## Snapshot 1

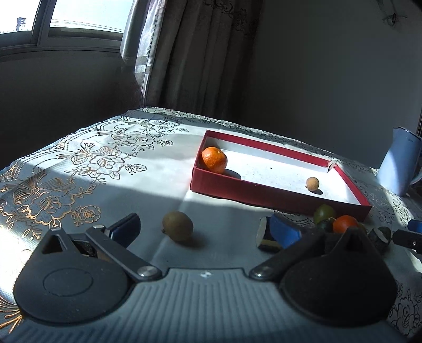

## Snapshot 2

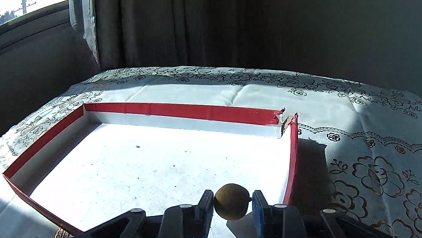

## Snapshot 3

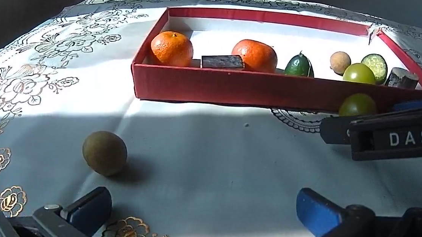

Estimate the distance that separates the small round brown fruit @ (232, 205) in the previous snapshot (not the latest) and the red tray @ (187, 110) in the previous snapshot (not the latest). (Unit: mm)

Approximately 176 millimeters.

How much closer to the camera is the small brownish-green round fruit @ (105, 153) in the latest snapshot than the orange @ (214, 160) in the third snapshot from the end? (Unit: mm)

123 millimeters.

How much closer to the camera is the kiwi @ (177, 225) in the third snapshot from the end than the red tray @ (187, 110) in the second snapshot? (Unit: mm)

107 millimeters.

